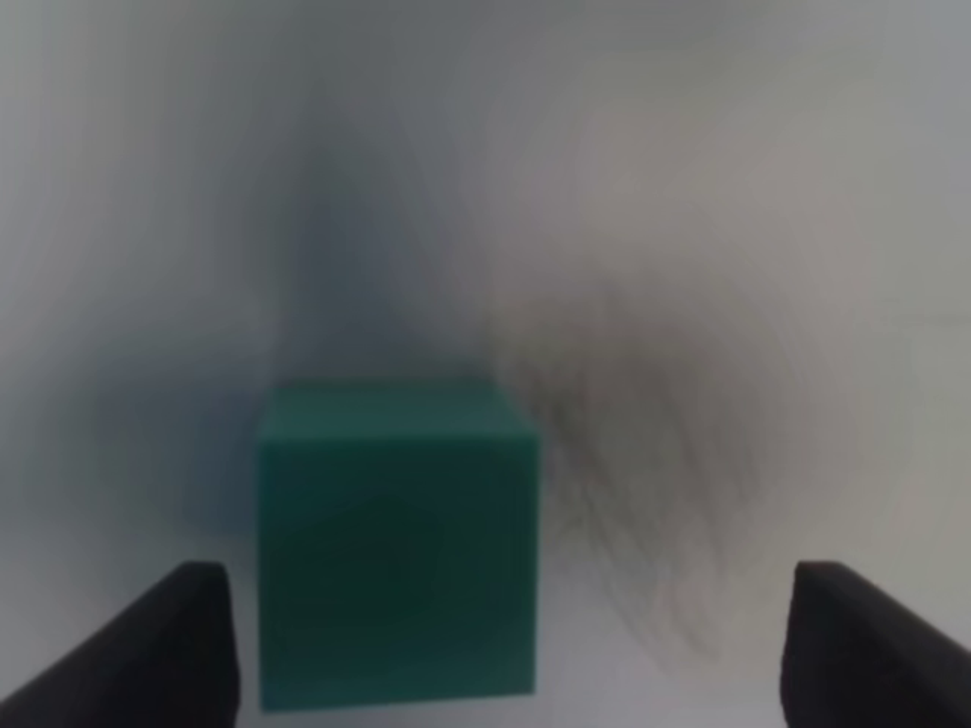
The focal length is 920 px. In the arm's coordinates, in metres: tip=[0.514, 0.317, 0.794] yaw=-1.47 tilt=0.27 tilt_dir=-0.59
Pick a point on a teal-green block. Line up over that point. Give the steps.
Teal-green block: at (399, 489)
Going straight down, the gripper lands at: (503, 561)
Error right in the image ≈ -0.015 m
Error up in the image ≈ 0.012 m
Image right, in the arm's axes = (cos(yaw), sin(yaw)) = (cos(-1.47), sin(-1.47)) = (0.101, -0.995)
Image up, in the arm's axes = (-sin(yaw), cos(yaw)) = (0.995, 0.101)
Move = error right * image right + error up * image up = -0.015 * (0.101, -0.995) + 0.012 * (0.995, 0.101) = (0.010, 0.016) m
New position = tip + move = (0.514, 0.317) + (0.010, 0.016) = (0.524, 0.333) m
Length of the move = sqrt(0.010^2 + 0.016^2) = 0.019 m
Already lined up (within 0.02 m)? 0.019 < 0.02, so yes
